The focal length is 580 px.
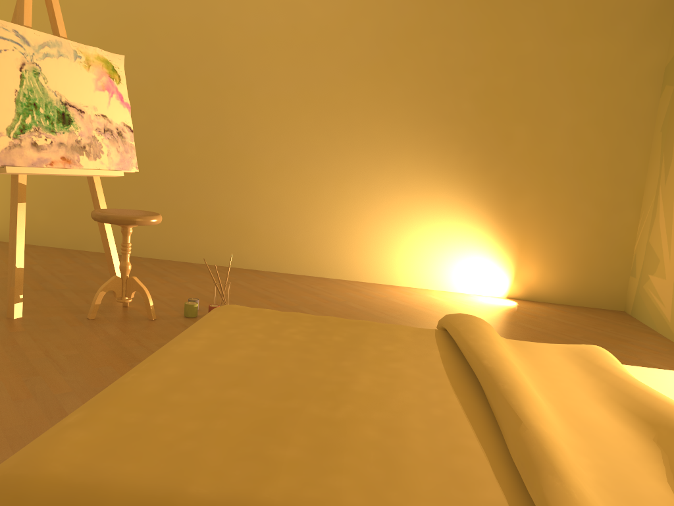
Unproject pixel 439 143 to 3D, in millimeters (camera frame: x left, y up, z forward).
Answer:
(-779, 834, 4442)

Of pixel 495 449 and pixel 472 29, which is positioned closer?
pixel 495 449

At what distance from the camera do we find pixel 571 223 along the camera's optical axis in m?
4.41

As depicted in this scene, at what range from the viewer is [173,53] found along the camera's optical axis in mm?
4573

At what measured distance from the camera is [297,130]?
179 inches

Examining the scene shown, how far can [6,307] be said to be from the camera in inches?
120

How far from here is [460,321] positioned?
1.67 meters

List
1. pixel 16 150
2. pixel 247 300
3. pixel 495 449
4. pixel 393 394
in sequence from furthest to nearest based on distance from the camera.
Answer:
pixel 247 300 > pixel 16 150 > pixel 393 394 > pixel 495 449

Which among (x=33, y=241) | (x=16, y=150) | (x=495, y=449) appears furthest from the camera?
(x=33, y=241)

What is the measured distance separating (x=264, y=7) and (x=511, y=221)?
249 cm

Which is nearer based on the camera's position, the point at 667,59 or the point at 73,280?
the point at 73,280

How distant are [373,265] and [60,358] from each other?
8.73 ft

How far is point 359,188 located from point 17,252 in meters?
2.47

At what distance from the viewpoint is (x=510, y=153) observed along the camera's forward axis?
4394mm

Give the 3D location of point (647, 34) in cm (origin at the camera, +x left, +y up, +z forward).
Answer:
(-222, 156, 418)

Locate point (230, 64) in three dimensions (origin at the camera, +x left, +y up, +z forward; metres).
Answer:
(0.83, 1.46, 4.54)

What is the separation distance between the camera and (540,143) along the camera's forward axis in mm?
4360

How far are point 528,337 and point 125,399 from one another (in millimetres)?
2809

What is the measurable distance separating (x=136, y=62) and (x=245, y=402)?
418 cm

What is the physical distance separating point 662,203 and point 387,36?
2.29 meters

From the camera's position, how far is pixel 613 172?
171 inches

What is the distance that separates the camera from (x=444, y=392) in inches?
49.6

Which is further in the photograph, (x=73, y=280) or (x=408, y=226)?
(x=408, y=226)
